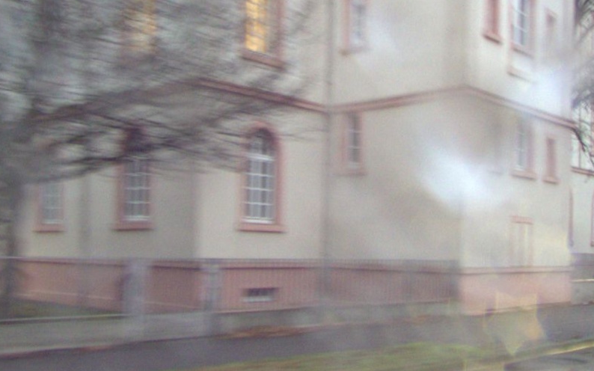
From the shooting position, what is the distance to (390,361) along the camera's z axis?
9.44 meters

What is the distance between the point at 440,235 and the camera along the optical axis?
54.9 ft

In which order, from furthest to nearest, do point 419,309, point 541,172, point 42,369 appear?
point 541,172 > point 419,309 > point 42,369

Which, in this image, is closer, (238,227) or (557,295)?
(238,227)

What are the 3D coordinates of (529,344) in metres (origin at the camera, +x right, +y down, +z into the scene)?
(3.53, 2.36, 11.64)

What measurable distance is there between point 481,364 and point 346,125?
9.22m

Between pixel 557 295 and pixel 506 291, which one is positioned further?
pixel 557 295

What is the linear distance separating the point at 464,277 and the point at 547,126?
17.5 feet

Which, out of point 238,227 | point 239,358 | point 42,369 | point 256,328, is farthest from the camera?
point 238,227

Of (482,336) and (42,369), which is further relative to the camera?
(482,336)

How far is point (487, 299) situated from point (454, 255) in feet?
4.39

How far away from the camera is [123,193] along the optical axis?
692 inches

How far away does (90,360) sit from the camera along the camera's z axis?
8934 mm

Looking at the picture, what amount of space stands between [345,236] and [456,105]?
157 inches

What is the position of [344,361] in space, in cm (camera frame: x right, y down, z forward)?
(58, 211, 917)

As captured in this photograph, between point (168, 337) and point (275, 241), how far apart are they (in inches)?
267

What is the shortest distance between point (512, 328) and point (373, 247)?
14.7 ft

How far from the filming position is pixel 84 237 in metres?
18.3

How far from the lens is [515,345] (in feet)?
37.8

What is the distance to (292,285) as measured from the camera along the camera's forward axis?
17632 millimetres

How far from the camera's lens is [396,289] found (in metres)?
17.4

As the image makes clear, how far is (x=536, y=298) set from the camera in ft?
62.2

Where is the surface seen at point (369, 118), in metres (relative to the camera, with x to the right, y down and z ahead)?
(1.70, -1.52, 18.17)
